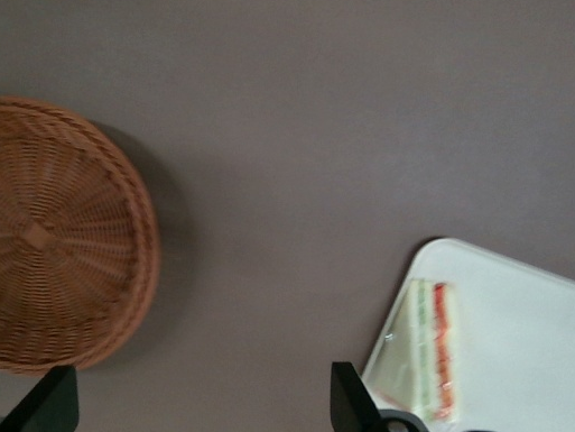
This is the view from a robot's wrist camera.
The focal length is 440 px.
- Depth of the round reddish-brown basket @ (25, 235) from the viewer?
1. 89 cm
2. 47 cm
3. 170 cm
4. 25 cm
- 2
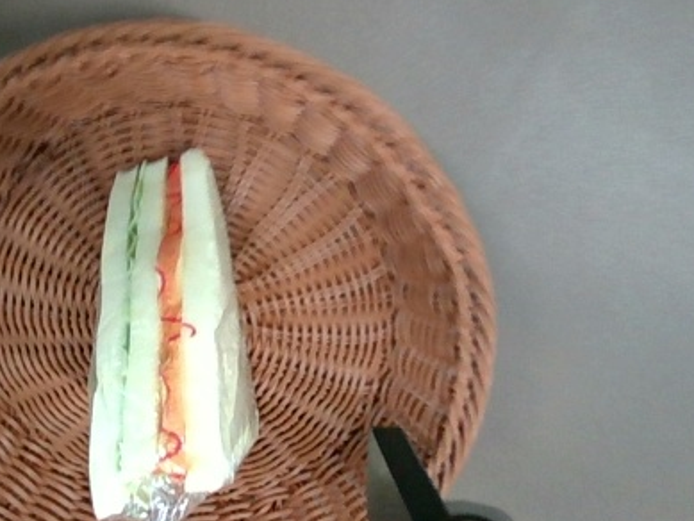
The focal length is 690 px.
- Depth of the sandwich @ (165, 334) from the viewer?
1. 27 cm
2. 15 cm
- 1
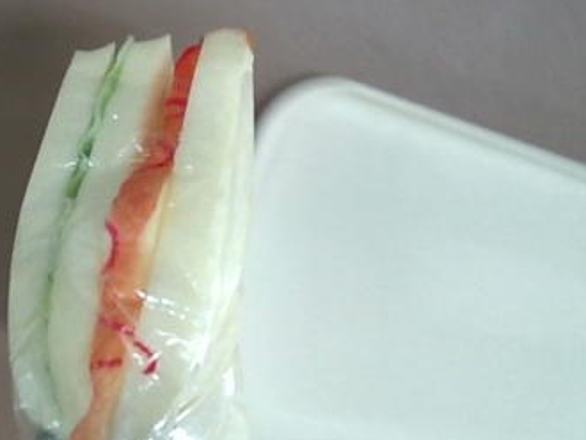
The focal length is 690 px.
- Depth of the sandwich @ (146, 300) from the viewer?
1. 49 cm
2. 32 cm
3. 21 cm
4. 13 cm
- 4
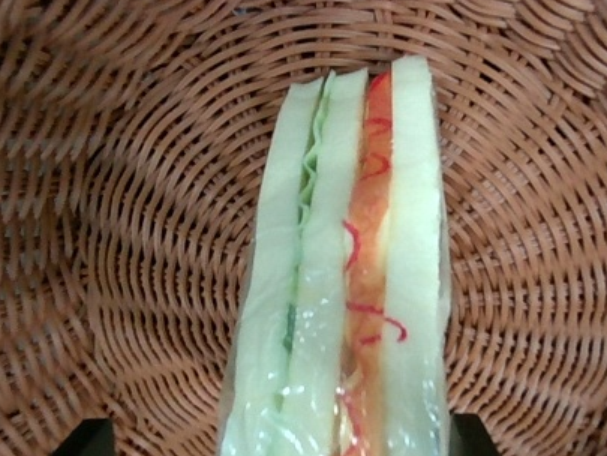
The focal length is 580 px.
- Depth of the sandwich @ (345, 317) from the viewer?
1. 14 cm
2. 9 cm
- 1
